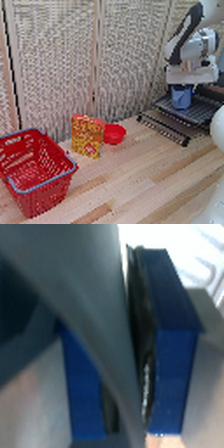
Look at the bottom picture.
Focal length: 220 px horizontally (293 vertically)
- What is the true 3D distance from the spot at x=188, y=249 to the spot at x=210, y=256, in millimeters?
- About 32 millimeters.
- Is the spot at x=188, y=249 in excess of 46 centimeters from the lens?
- No
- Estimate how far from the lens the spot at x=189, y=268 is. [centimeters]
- Roughly 25 centimeters from the viewpoint.
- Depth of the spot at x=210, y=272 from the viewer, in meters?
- 0.26 meters or so.
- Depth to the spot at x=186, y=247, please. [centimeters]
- It's roughly 24 centimeters from the lens.
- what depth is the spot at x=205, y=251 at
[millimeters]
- I'd say 244 millimeters.
